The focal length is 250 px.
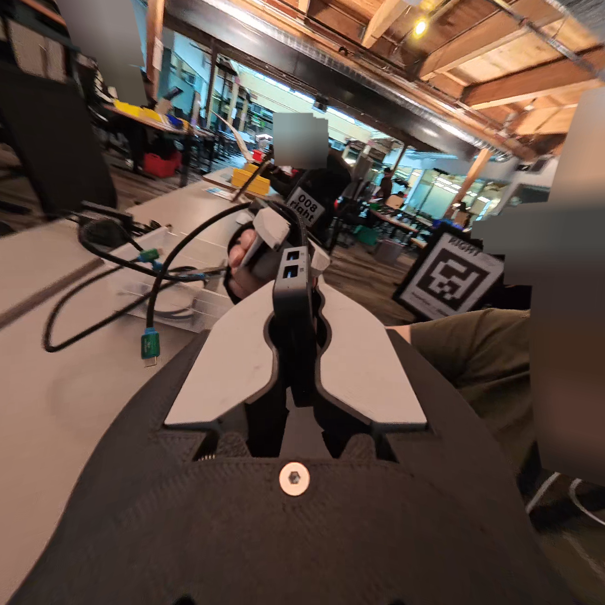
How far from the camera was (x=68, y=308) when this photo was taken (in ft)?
1.364

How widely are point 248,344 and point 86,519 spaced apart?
0.052 m

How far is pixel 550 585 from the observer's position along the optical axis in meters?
0.041

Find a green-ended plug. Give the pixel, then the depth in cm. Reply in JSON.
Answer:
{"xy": [150, 343], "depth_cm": 27.4}

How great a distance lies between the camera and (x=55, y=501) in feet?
0.753

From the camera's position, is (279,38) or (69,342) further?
(279,38)

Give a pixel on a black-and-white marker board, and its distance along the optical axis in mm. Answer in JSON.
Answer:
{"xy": [448, 275], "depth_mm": 823}

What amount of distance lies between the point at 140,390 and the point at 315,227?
0.880 feet

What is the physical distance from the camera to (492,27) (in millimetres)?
3281

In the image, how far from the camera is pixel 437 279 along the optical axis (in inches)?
33.42

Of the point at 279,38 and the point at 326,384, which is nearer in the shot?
the point at 326,384

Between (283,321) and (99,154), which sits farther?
(99,154)

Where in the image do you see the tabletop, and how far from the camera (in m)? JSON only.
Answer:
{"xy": [65, 409], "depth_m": 0.293}

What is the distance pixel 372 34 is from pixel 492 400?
5.960 metres

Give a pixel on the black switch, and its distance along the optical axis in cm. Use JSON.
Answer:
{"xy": [292, 285], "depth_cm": 9.5}

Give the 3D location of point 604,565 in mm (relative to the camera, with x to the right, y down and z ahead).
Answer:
(285, 249, 240)

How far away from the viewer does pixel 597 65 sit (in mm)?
3055

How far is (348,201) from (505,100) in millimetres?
4780

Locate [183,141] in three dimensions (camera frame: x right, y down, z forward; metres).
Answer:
(-2.117, -2.856, 4.506)

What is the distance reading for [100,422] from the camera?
29.5cm

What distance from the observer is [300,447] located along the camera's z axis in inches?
13.97
